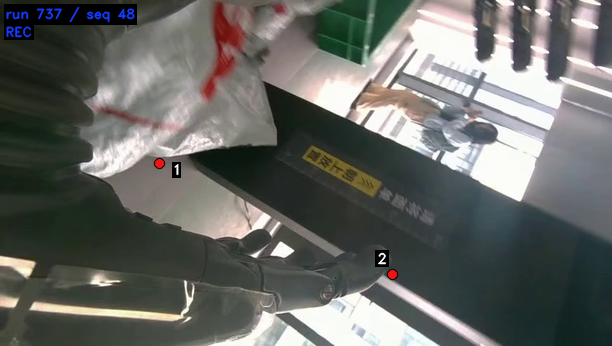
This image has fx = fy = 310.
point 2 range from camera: 27.9 cm
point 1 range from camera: 28.4 cm
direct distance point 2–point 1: 23.6 cm
